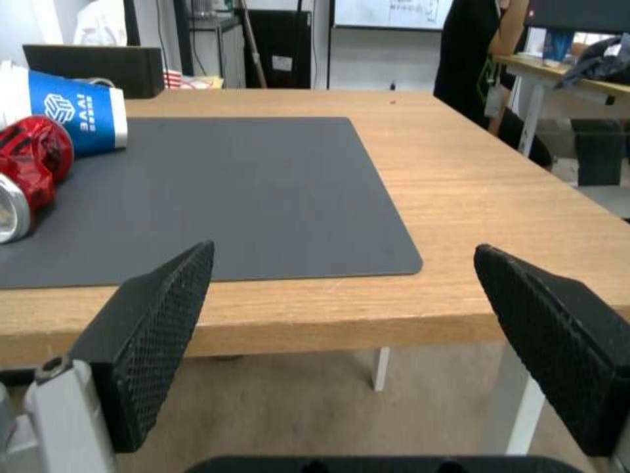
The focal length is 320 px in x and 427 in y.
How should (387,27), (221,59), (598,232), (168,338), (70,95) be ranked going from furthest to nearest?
(387,27) > (221,59) > (70,95) > (598,232) > (168,338)

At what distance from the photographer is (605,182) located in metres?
1.502

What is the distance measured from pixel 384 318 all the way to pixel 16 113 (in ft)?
1.368

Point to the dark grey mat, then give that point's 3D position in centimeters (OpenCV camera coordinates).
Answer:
(217, 191), at (-10.6, -3.7, 33.9)

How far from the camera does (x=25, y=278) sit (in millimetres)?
229

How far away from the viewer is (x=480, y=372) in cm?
112.1

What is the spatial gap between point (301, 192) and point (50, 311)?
218 millimetres

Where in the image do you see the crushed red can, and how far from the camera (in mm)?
[30,171], 283 mm

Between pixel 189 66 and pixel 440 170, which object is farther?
pixel 189 66

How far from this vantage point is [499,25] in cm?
143.5

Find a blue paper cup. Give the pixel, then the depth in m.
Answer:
[79,117], 0.377 m

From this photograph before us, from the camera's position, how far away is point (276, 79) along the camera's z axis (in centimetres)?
268.0

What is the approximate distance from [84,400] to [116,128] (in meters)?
0.430

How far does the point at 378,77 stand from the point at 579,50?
6.054ft

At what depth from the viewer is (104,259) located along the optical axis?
0.247 m

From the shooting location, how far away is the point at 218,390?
1057 mm

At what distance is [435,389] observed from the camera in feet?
3.502

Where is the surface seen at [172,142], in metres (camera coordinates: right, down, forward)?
(-0.211, -0.104, 0.460)

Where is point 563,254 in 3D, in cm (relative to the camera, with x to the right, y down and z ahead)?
(19.8, 1.0, 25.3)

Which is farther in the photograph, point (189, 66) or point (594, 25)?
point (189, 66)
